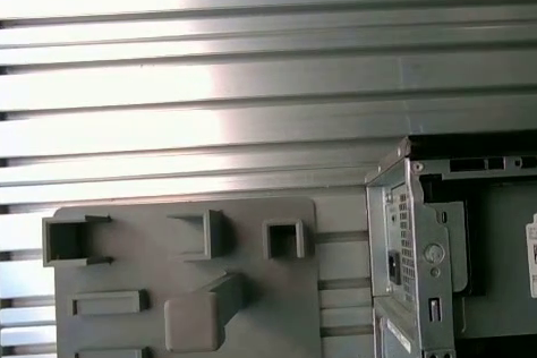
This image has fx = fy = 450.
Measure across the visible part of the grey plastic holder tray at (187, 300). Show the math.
True span ≈ 21.7 cm
Edges: (58, 335), (318, 319)
Span in pixels = √((318 - 58)² + (335 - 319)²) = 260 px
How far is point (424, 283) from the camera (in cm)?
21.2
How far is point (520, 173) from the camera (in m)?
0.217
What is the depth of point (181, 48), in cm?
38.6
